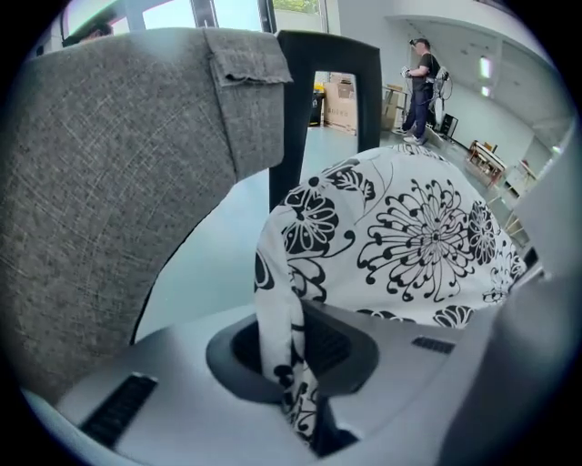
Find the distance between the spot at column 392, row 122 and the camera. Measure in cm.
177.4 centimeters
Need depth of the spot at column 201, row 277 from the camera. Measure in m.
0.472 meters
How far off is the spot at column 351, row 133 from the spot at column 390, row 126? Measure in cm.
113.3 centimeters
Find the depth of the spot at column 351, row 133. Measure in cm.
156.8 centimeters
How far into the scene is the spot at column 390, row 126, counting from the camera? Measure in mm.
1783 millimeters
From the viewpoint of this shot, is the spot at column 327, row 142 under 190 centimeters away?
yes
